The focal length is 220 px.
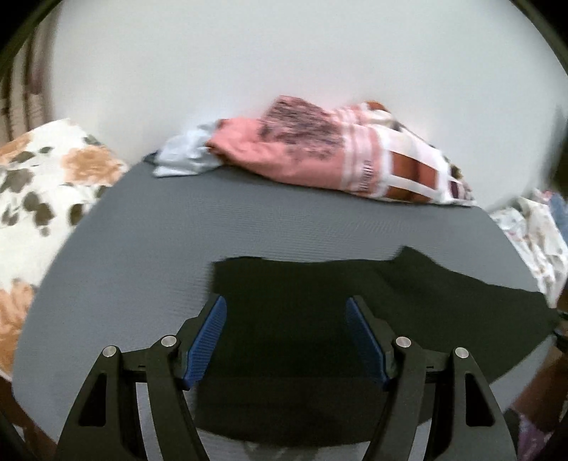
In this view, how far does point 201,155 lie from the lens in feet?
1.32

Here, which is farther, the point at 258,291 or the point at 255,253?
the point at 255,253

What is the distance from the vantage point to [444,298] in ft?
0.81

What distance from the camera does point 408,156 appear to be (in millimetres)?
395

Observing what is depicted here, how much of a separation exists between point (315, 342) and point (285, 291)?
6.2 centimetres

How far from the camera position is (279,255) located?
11.39 inches

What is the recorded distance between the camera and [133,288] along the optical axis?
0.21 m

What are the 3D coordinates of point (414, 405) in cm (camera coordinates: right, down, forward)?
(3.8, 4.8, 4.1)

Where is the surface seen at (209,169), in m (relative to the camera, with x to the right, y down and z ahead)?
(-0.161, -0.151, 0.435)

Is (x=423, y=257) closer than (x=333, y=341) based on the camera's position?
No

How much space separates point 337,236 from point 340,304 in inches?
5.50

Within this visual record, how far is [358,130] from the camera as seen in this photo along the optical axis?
381 mm

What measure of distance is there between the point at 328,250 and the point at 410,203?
303mm

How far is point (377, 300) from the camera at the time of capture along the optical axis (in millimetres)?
229

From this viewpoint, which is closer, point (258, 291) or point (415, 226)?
point (258, 291)

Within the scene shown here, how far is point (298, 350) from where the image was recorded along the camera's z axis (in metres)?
0.18

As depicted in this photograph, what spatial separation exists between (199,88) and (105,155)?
0.30 meters
